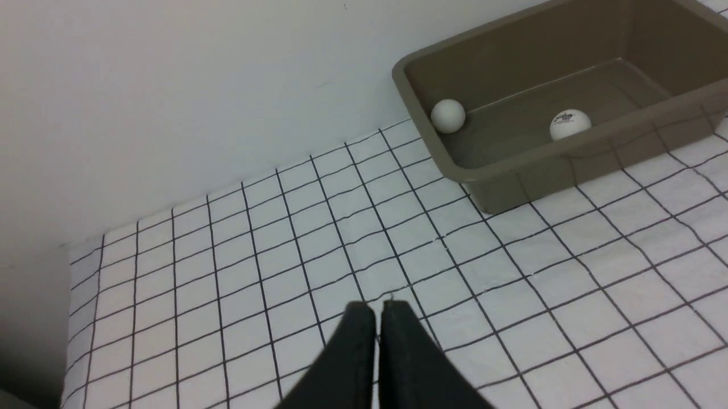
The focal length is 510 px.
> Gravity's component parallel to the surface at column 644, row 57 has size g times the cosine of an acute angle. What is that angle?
Approximately 9 deg
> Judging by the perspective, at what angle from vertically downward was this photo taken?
Approximately 46 deg
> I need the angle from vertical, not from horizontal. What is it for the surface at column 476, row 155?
Approximately 89 deg
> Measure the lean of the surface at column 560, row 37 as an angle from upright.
Approximately 5 deg
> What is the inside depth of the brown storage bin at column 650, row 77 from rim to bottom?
Approximately 8.8 centimetres
